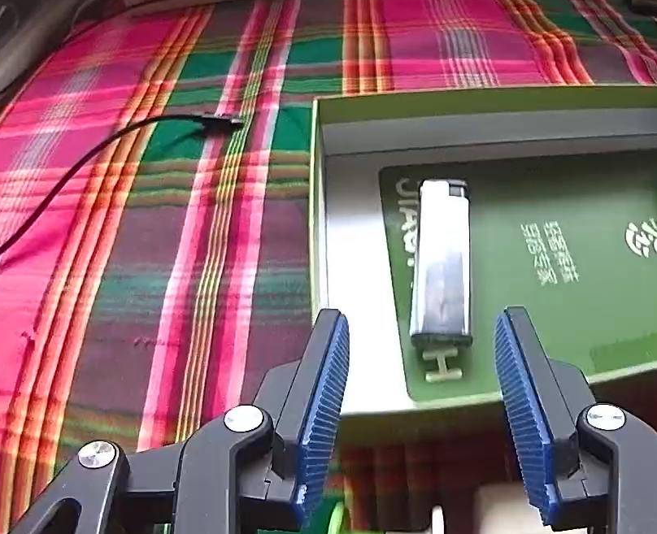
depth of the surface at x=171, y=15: 14.7 inches
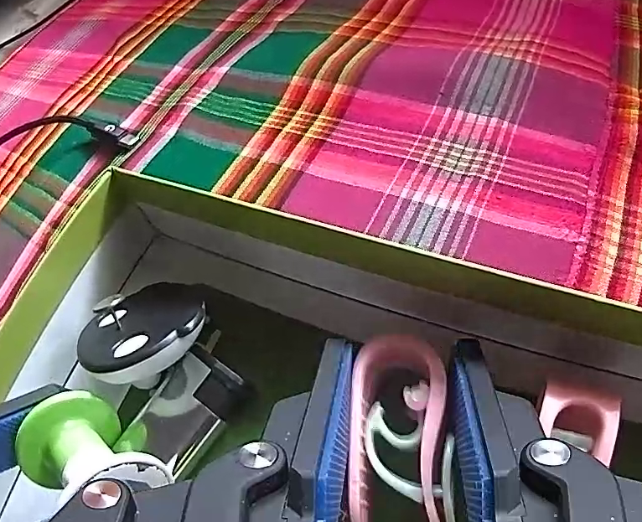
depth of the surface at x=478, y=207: 6.3 inches
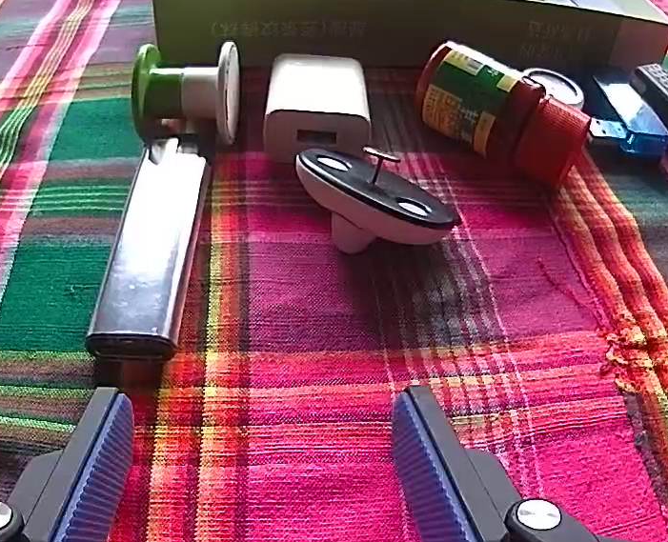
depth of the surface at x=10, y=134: 7.4 inches
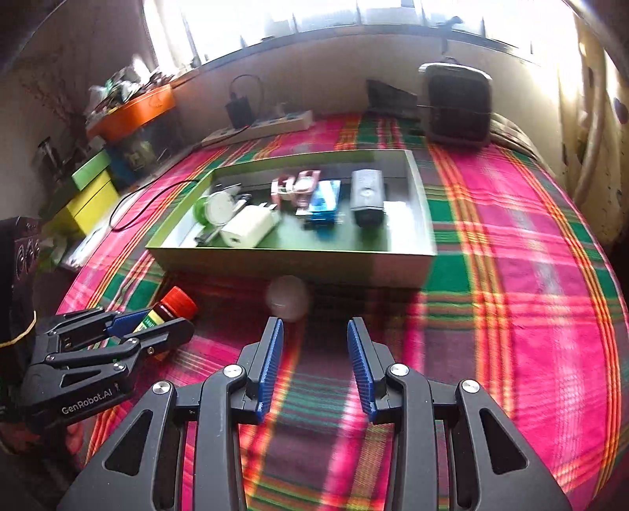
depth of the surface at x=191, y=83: 18.0 inches
